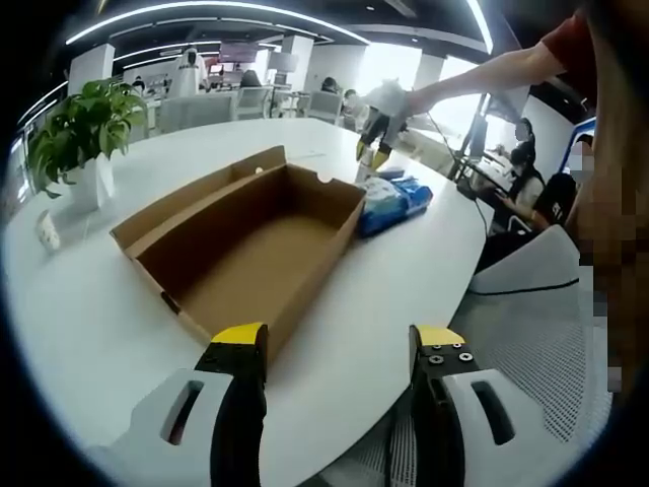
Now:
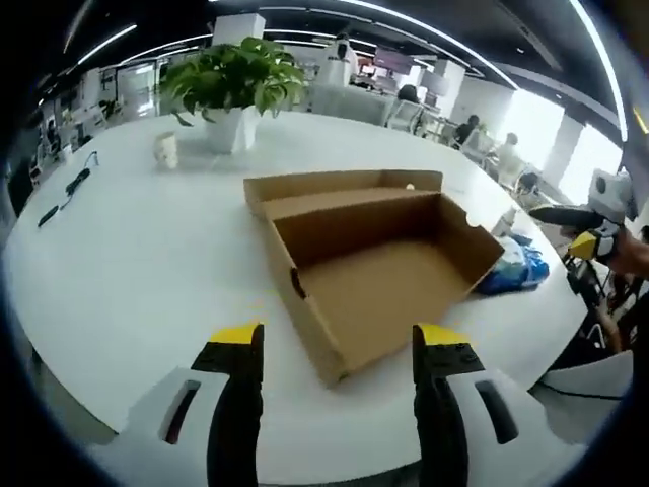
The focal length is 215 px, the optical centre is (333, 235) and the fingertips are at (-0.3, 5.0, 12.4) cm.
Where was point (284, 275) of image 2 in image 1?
[164, 301]
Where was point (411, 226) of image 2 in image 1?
[269, 206]
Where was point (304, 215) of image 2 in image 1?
[161, 240]
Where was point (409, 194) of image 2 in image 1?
[255, 177]
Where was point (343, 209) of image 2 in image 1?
[194, 218]
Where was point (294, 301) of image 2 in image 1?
[181, 322]
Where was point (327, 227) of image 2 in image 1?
[187, 241]
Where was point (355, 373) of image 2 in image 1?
[269, 362]
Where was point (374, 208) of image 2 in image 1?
[223, 205]
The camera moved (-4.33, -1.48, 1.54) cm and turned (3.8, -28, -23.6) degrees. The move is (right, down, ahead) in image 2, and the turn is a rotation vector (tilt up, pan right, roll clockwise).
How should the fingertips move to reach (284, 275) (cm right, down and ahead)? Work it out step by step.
Same point in image 1: (164, 301)
Lens distortion: too large to triangulate
Depth by eye ~ 19.0 cm
Right of the camera ~ -4.5 cm
Down from the camera ~ 3.6 cm
From the fingertips = (right, down, depth) - fingertips = (-4.5, 3.6, 19.0) - (-0.3, 5.0, 12.4) = (-4.2, -1.4, 6.6) cm
Is that point where the fingertips would close? no
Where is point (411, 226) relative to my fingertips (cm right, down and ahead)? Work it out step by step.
Same point in image 1: (269, 206)
Lens distortion: too large to triangulate
Depth by eye ~ 34.9 cm
Right of the camera ~ 13.2 cm
Down from the camera ~ -1.5 cm
From the fingertips = (right, down, depth) - fingertips = (13.2, -1.5, 34.9) - (-0.3, 5.0, 12.4) = (13.5, -6.5, 22.5) cm
Is that point where the fingertips would close? no
